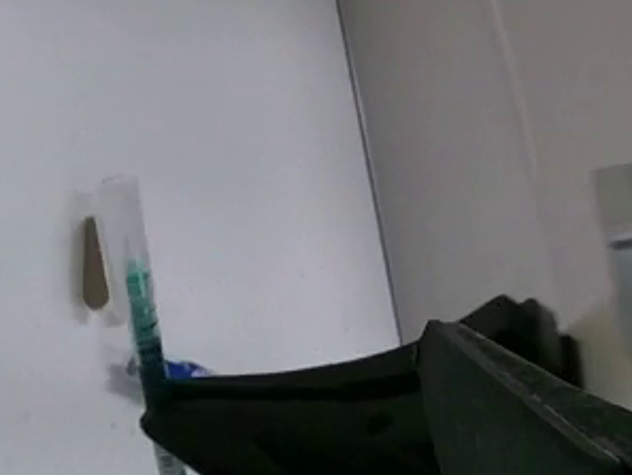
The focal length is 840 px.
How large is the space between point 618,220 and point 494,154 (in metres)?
0.71

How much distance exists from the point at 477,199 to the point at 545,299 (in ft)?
0.41

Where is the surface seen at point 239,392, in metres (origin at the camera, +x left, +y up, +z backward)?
(0.025, -0.050, -0.266)

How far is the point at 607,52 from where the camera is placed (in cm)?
85.5

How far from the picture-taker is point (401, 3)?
3.120ft

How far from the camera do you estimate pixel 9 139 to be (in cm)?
45.5

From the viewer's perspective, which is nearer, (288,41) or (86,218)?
(86,218)

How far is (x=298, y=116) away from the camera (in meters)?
0.78

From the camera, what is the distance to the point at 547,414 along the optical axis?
102 millimetres

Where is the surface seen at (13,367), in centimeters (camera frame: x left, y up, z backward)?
(16.2, -7.0, -43.0)

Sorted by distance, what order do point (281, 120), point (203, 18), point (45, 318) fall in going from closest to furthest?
point (45, 318), point (203, 18), point (281, 120)

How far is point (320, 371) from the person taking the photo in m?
0.27

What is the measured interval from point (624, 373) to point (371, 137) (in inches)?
27.91

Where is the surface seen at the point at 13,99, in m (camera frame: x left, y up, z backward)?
(0.174, 0.080, -0.463)

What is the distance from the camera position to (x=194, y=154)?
2.020 ft

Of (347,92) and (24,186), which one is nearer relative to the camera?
(24,186)

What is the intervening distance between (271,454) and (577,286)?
676 mm

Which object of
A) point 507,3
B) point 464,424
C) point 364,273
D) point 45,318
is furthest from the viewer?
point 507,3

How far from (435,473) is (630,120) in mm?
684

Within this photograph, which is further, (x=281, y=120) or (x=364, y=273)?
(x=364, y=273)

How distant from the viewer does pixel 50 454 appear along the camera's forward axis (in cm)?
44.1

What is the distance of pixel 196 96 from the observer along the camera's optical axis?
63.0cm

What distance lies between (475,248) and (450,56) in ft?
0.68
